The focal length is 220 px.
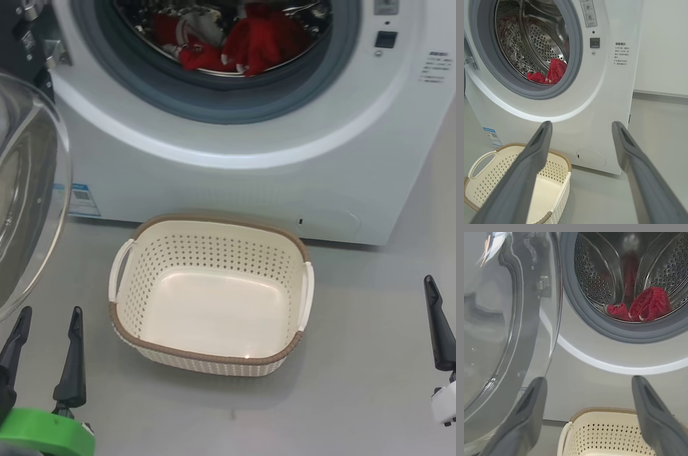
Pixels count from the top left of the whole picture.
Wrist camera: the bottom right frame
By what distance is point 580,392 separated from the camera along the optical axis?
56.7cm

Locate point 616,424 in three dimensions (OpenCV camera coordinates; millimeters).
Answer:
(103, 203, 530)

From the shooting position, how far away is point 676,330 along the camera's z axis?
45.7cm

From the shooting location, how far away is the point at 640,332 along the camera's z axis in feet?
1.550

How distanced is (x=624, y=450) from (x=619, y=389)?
16.6cm

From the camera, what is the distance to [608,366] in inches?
20.22

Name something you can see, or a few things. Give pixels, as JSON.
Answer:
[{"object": "perforated steel drum", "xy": [683, 256]}]

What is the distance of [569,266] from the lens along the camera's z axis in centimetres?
41.8

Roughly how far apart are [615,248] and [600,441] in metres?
0.580

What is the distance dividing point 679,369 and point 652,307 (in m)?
0.161

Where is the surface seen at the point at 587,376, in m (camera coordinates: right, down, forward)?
(0.031, 0.082, 0.539)

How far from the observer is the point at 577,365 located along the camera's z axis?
20.66 inches

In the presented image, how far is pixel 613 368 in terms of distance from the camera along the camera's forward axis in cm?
51.5

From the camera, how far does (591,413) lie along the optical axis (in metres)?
0.527

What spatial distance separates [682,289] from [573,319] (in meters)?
0.246
